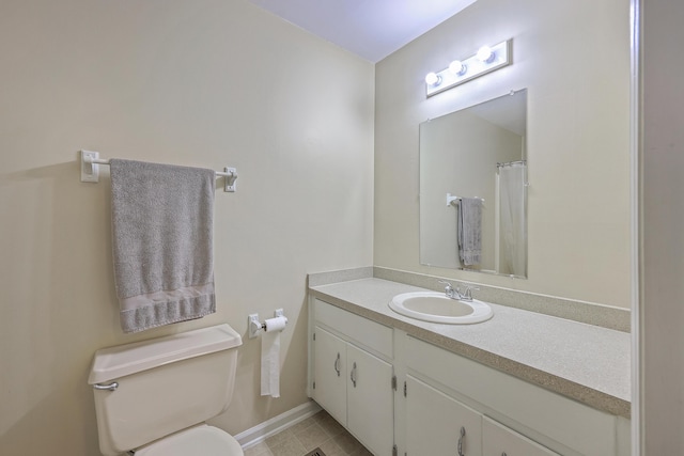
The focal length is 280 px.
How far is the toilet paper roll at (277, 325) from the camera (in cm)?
163.6
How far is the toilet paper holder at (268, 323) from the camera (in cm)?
161.5
